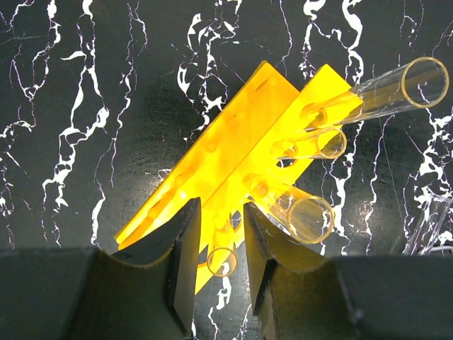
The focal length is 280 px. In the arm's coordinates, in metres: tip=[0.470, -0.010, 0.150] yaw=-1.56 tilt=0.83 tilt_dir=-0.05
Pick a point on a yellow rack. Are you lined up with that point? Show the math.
Yellow rack: pixel (241, 163)
Where the gripper would land, going straight down: (220, 197)
Offset right in the picture ≈ 0.014 m
Offset up in the picture ≈ 0.024 m
Picture right, in the arm's axes = (cos(yaw), sin(yaw)) = (cos(-1.56), sin(-1.56)) = (0.011, -1.000)
Picture up, in the arm's axes = (-sin(yaw), cos(yaw)) = (1.000, 0.011)
Move = offset right · picture right + offset up · picture up = 0.014 · (0.011, -1.000) + 0.024 · (1.000, 0.011) = (0.024, -0.014) m
Target = tip + move = (0.470, -0.010) + (0.024, -0.014) = (0.494, -0.024) m
Length of the move = √(0.024² + (-0.014)²) = 0.028 m
Lined up (within 0.02 m)? 0.028 ≥ 0.02, so no
